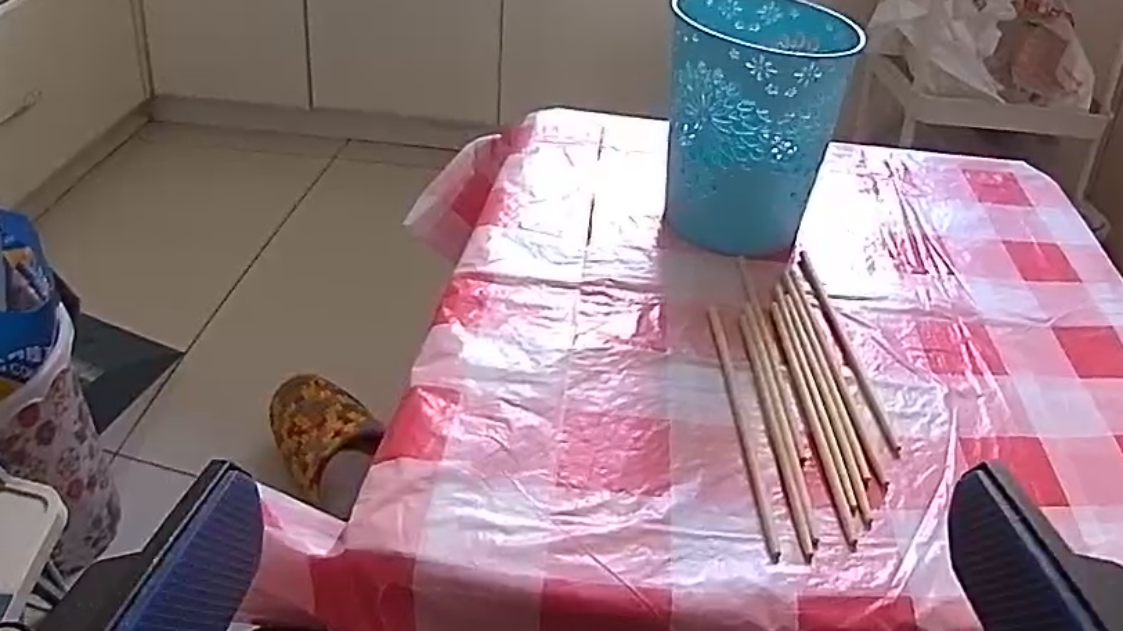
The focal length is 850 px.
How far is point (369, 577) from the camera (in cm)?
34.2
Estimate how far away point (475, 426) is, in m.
0.42
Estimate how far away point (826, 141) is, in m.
0.56
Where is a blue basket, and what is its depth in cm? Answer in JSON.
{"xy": [762, 64], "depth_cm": 50.4}
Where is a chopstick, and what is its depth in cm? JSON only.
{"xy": [824, 300], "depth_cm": 54.6}
